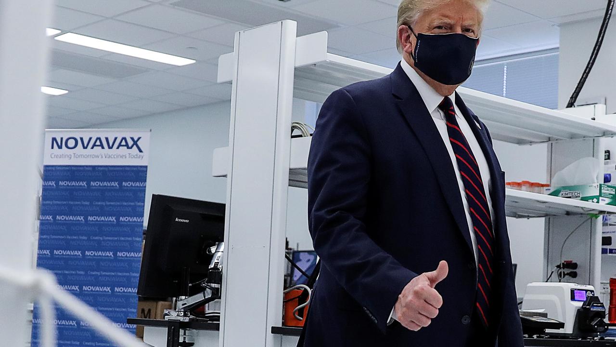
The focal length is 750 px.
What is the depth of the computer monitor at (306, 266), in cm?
638.3
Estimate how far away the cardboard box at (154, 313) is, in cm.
355.1
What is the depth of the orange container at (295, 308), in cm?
265.8
